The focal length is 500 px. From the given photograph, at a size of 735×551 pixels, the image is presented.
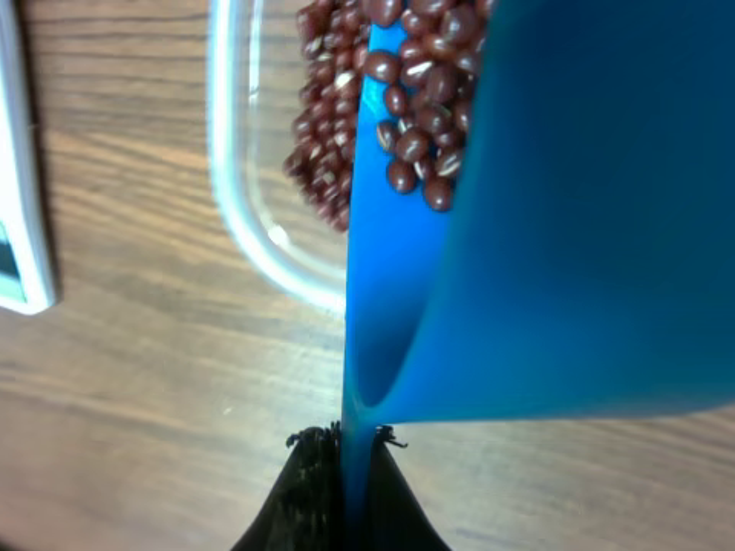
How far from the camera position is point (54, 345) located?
304 mm

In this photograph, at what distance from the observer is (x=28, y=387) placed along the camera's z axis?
0.328 metres

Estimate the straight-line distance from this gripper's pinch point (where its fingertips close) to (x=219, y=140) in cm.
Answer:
9.3

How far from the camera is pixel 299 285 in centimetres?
14.8

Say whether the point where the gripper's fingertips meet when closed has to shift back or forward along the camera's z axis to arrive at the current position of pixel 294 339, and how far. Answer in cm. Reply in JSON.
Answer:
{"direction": "forward", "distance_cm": 15.1}

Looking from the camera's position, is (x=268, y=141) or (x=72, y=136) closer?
(x=268, y=141)

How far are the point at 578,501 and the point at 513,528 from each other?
0.120 ft

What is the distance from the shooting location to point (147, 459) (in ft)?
1.035

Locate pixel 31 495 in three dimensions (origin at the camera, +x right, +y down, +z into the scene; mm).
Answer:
(-260, 170, 375)

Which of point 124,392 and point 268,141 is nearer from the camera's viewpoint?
point 268,141

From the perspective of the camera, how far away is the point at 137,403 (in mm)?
299

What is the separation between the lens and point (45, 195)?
0.859ft

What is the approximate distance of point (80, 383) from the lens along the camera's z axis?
309 millimetres

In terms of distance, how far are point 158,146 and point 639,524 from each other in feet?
0.922

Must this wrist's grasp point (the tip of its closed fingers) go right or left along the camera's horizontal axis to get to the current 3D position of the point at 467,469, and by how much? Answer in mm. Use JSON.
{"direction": "right", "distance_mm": 52}

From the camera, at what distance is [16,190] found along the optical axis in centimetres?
24.0

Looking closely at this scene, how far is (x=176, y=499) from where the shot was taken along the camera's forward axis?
0.321m

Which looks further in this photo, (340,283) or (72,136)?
(72,136)

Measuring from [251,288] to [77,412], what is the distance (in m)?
0.176

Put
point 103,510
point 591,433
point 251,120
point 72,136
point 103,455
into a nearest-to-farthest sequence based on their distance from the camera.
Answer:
point 251,120, point 591,433, point 72,136, point 103,455, point 103,510

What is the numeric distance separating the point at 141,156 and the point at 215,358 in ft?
0.362

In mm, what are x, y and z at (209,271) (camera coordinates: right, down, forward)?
(-80, -2, 247)

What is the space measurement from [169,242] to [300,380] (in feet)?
0.318

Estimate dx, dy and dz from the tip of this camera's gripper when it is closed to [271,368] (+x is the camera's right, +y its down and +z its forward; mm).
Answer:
(-47, 14, 163)

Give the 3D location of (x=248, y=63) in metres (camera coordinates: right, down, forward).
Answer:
(-0.032, -0.058, 0.134)

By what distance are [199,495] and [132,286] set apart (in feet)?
0.468

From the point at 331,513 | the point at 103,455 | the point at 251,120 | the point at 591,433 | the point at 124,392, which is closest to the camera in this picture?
the point at 331,513
